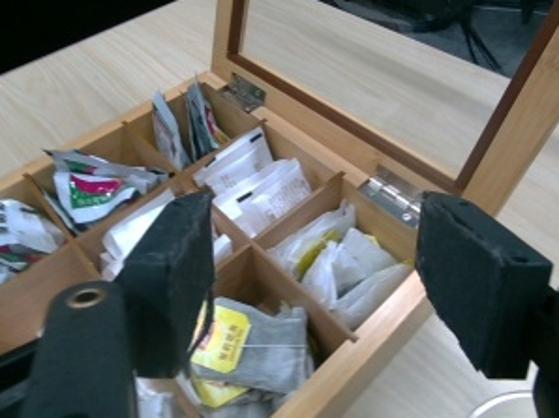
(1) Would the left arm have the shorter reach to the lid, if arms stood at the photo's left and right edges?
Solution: no
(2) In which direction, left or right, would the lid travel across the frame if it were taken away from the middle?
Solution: right
